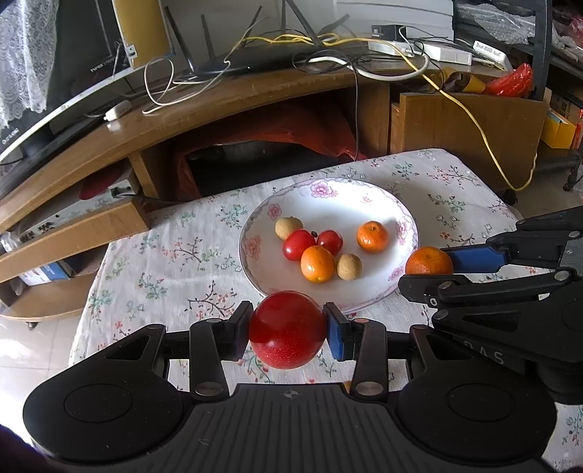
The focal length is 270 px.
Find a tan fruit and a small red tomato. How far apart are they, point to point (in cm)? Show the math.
Tan fruit: pixel (349, 268), depth ≈ 24.3 cm
Small red tomato: pixel (300, 240), depth ≈ 26.9 cm
Gap in the image plane ≈ 5.0 cm
Depth gap = 26.9 − 24.3 = 2.6 cm
Distance = √(gap in the image plane² + depth gap²) = √(5.0² + 2.6²) = 5.6 cm
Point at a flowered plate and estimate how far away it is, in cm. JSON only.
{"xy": [339, 204], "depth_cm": 32.5}
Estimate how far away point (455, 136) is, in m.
0.381
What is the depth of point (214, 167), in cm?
44.9
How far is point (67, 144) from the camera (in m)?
0.401
